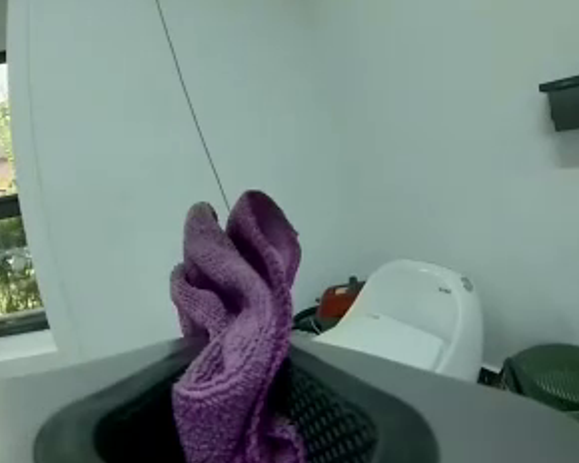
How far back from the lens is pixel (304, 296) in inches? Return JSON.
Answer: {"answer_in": 61.9}
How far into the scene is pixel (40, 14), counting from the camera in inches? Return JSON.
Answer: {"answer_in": 32.3}
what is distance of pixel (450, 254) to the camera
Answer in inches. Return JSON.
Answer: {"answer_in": 47.0}
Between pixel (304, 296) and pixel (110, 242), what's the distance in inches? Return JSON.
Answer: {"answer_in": 38.2}
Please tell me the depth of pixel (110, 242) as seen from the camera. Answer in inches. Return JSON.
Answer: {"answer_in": 43.7}
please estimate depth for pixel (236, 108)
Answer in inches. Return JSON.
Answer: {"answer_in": 51.0}
